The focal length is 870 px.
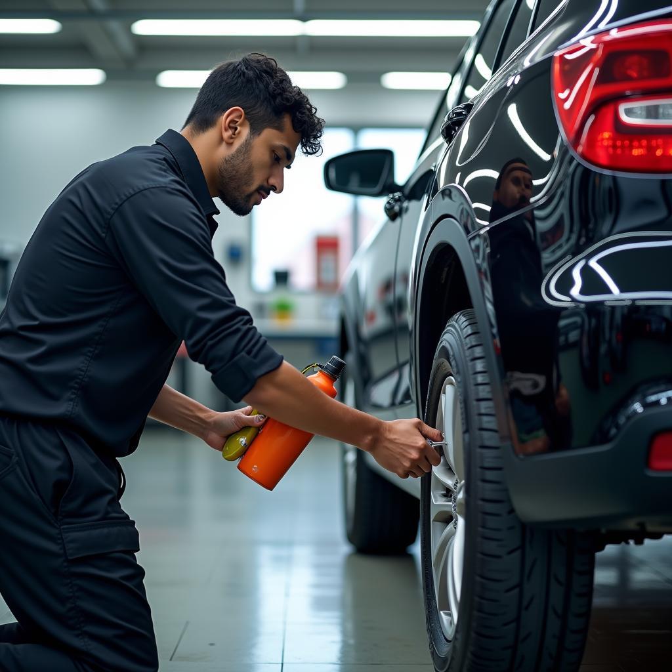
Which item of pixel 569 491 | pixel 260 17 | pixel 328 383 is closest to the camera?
pixel 569 491

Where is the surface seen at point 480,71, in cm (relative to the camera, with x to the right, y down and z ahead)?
(35, -65, 213)

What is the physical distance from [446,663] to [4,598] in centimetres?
80

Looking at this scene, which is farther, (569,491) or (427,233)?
(427,233)

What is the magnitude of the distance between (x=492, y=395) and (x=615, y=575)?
1.95 metres

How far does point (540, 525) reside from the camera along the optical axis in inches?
48.2

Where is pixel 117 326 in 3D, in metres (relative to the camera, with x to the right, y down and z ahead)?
(-0.39, -0.02, 1.58)

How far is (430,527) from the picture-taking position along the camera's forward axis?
5.81 feet

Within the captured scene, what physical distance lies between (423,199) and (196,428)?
2.48 feet

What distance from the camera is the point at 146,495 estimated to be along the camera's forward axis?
4867mm

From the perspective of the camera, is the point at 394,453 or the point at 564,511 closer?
the point at 564,511

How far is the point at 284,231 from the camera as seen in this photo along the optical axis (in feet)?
34.5

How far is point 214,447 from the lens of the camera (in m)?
2.04

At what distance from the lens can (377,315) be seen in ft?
9.02

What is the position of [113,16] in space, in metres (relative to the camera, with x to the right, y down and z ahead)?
(-2.12, -3.05, 8.36)

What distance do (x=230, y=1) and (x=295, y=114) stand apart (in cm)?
783

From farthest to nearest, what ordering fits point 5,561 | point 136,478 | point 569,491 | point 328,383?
point 136,478 > point 328,383 > point 5,561 > point 569,491

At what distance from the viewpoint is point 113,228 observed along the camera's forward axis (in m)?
1.53

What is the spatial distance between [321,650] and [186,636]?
37 centimetres

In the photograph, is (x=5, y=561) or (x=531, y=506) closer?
(x=531, y=506)

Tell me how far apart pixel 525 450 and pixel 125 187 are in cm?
83

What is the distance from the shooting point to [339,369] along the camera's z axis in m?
1.84

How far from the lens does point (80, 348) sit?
157 cm
